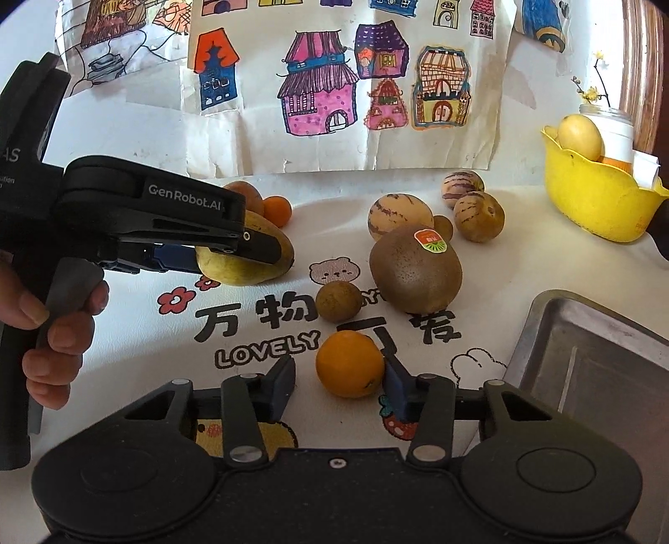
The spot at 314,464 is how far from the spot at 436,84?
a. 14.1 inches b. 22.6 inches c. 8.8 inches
a. 14.1 inches
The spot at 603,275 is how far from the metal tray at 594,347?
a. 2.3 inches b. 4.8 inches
b. 4.8 inches
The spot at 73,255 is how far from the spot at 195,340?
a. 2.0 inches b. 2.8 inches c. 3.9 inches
c. 3.9 inches
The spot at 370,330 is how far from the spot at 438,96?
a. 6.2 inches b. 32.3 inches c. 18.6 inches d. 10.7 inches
d. 10.7 inches
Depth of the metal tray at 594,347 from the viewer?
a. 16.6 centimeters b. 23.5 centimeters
a. 16.6 centimeters
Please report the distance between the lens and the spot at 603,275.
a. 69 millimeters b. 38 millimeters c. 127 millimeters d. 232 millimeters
d. 232 millimeters
